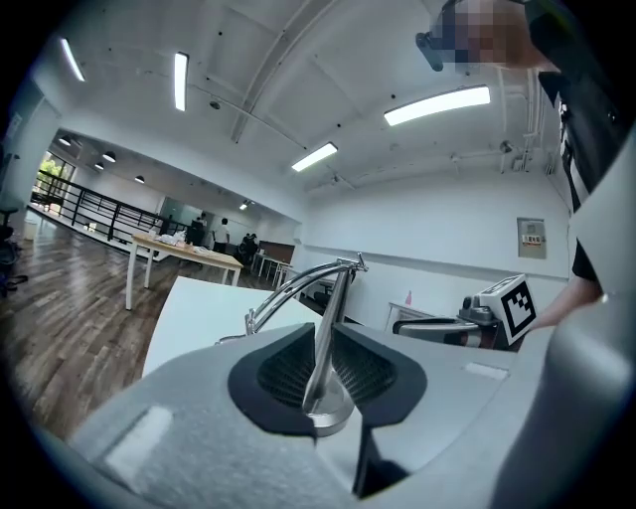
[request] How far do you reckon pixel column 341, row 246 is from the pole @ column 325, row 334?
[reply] approximately 322.1 cm
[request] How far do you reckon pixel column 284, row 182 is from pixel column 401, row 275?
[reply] approximately 378.2 cm
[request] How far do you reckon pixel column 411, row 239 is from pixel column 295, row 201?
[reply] approximately 329.4 cm
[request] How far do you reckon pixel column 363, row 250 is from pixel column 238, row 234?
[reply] approximately 438.2 cm
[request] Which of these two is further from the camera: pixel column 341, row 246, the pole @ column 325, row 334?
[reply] pixel column 341, row 246
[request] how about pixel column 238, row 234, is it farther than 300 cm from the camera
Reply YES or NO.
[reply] YES
